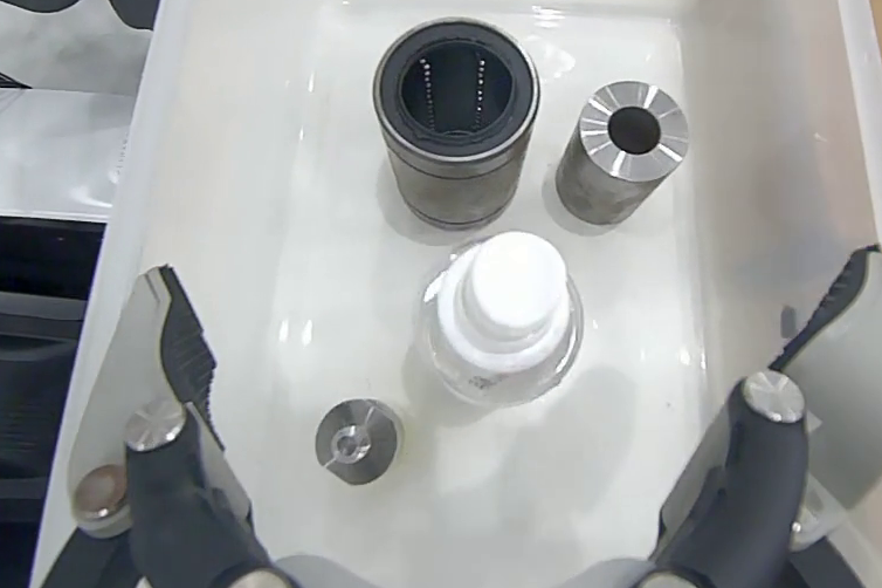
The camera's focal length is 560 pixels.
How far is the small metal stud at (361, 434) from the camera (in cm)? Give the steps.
Actual size ≈ 2.4 cm
Edge pixels: (335, 474), (381, 404)
Size in pixels = √((381 − 335)² + (474 − 404)²) = 84 px
Depth = focal length × actual size / size in pixels = 560 × 2.4 / 84 = 16.0 cm
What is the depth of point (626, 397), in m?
0.216
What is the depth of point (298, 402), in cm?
21.0
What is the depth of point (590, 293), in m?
0.227
